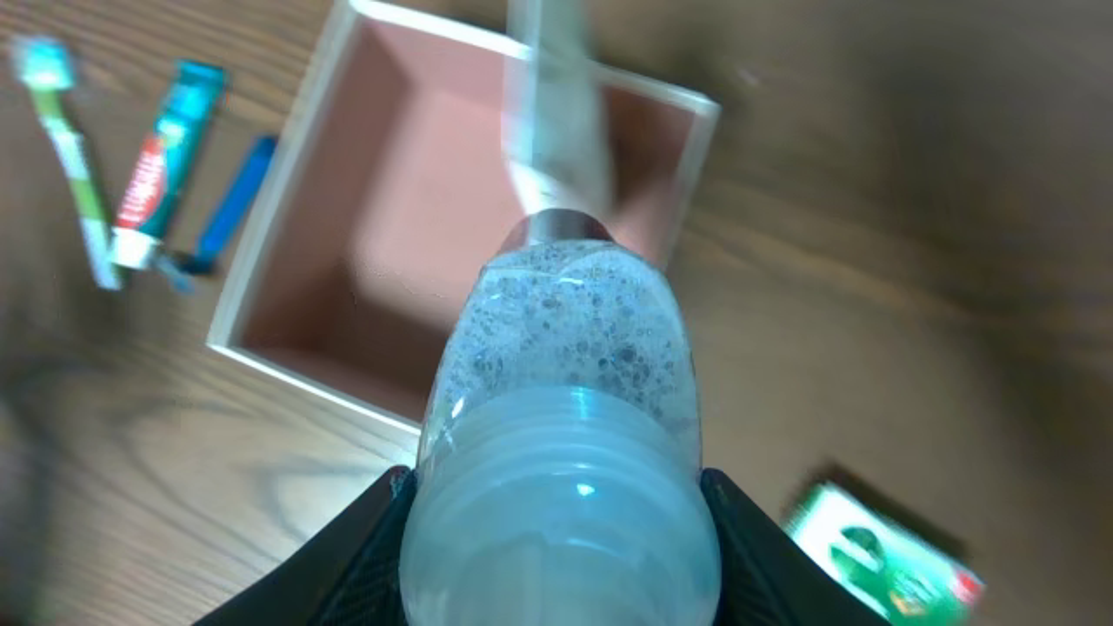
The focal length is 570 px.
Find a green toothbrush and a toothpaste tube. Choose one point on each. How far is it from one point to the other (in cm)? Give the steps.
Green toothbrush: at (40, 54), depth ≈ 39.7 cm
Toothpaste tube: at (160, 173), depth ≈ 36.6 cm
Offset in the image plane ≈ 14.0 cm
Depth offset = 39.7 - 36.6 = 3.1 cm
Distance = sqrt(offset in the image plane^2 + depth offset^2) = sqrt(14.0^2 + 3.1^2) = 14.3 cm
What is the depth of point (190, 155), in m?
0.375
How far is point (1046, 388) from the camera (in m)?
0.316
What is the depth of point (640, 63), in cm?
35.8
